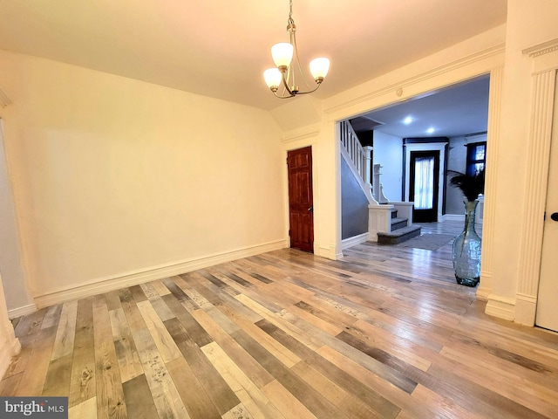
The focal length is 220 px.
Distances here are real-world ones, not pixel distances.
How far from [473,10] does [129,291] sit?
16.8 feet

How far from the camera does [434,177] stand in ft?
27.3

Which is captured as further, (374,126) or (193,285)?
(374,126)

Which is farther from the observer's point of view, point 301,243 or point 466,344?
point 301,243

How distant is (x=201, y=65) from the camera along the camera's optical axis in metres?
2.95

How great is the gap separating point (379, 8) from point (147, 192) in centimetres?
364

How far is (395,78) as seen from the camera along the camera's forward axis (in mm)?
3193

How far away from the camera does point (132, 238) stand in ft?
11.0

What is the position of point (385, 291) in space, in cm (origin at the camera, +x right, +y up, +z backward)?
(137, -105, -288)

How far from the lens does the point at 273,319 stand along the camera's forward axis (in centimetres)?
237

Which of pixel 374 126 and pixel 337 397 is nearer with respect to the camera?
pixel 337 397

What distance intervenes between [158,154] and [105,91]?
3.29 ft

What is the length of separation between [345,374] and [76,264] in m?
3.49

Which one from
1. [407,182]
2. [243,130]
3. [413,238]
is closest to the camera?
[243,130]

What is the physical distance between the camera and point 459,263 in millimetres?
3045

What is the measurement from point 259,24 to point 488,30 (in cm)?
247

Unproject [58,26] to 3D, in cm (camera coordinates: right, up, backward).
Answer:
(-217, 180, -221)

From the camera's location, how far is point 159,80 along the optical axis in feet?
11.0

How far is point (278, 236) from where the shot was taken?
5.17 meters

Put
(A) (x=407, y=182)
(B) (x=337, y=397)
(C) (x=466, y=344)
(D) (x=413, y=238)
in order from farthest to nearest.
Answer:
(A) (x=407, y=182) → (D) (x=413, y=238) → (C) (x=466, y=344) → (B) (x=337, y=397)

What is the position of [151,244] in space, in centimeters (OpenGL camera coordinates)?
(-202, -56, -353)

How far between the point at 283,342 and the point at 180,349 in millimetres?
906

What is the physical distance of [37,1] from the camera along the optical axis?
6.23 feet
